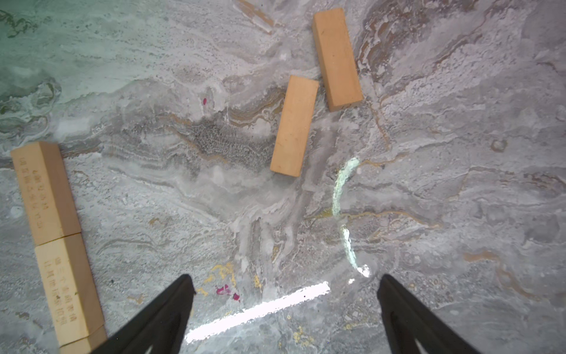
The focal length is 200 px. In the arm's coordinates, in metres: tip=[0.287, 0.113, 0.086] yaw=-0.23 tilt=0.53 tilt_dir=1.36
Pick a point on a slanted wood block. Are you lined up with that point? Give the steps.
Slanted wood block: pixel (59, 220)
Where the gripper would land: (285, 242)
Gap right in the picture ~ -0.179 m
Gap up in the picture ~ 0.019 m
Picture right, in the arm's axes = (cos(yaw), sin(yaw)) = (cos(-0.23), sin(-0.23)) = (0.974, -0.228)
Picture up, in the arm's axes = (-sin(yaw), cos(yaw)) = (0.228, 0.974)
Move = gap right * picture right + gap up * picture up = -0.179 * (0.974, -0.228) + 0.019 * (0.228, 0.974) = (-0.170, 0.059) m
Goal = tip + move = (0.287, 0.113) + (-0.170, 0.059) = (0.117, 0.172) m
Distance to move = sqrt((-0.170)**2 + 0.059**2) = 0.180 m
Lined up (within 0.02 m)? 0.180 >= 0.02, so no
